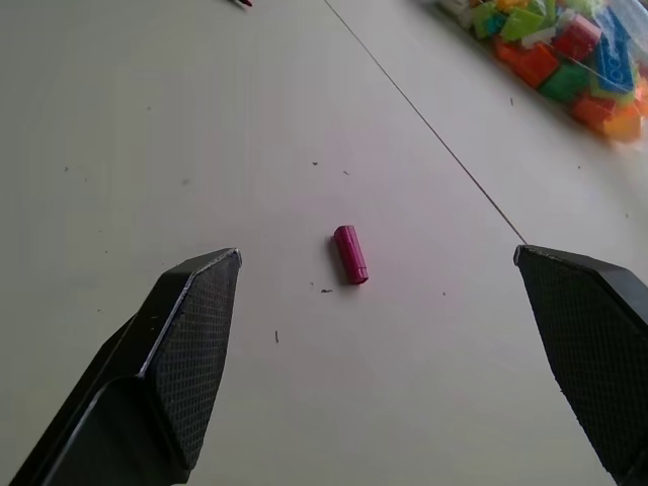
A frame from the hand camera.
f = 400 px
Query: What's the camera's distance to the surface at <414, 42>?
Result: 16.3 inches
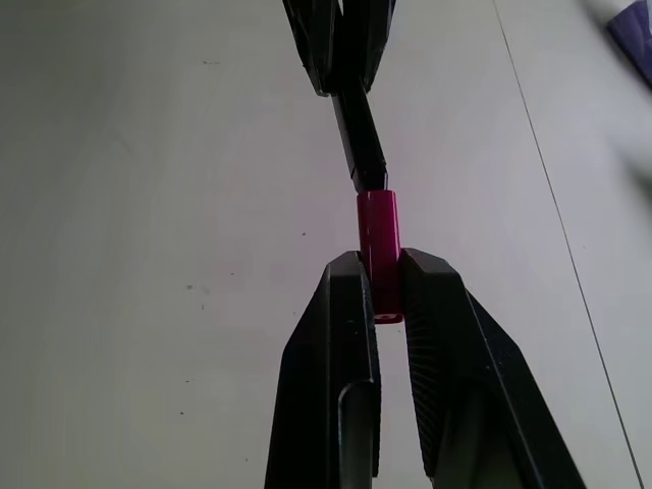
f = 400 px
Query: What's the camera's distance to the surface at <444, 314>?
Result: 2.7 inches
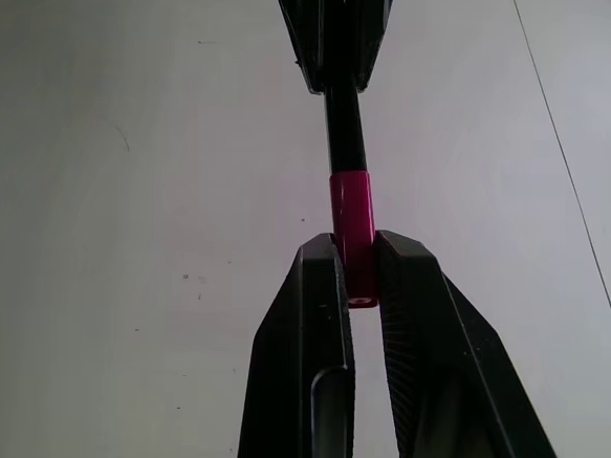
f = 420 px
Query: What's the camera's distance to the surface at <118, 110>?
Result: 7.4 inches
